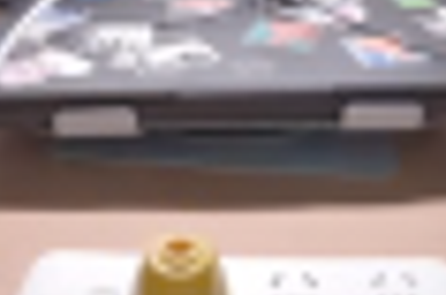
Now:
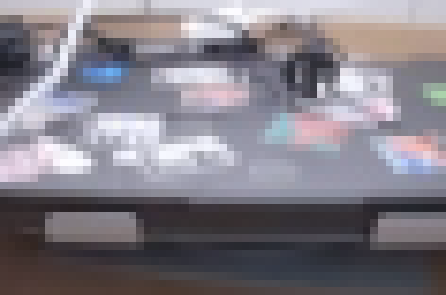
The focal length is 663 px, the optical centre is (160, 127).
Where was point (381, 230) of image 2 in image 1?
[350, 115]
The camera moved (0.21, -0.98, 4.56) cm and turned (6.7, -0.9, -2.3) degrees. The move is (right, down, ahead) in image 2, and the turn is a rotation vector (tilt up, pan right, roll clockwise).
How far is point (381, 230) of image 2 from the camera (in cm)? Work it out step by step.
Match in image 1: (350, 115)
Lens distortion: too large to triangulate
Depth by eye ≈ 29.3 cm
